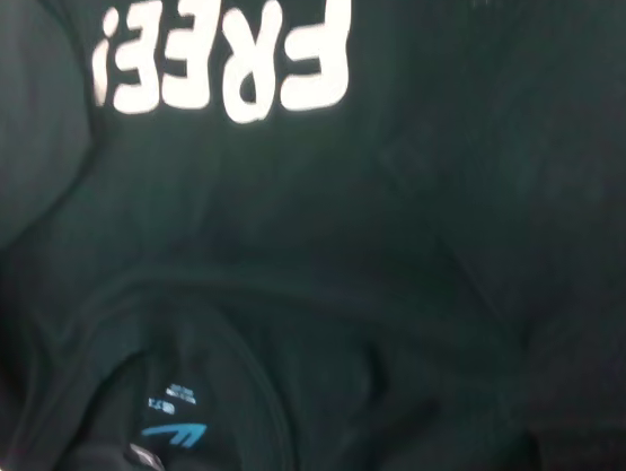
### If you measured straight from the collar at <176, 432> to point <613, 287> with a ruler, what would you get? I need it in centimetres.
approximately 19.9 cm

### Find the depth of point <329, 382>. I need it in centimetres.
approximately 25.8 cm

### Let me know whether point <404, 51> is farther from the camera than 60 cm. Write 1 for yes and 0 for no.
0

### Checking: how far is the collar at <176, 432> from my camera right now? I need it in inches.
approximately 12.2 in

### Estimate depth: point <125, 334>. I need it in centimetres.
approximately 33.8 cm

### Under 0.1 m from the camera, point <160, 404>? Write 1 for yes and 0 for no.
0

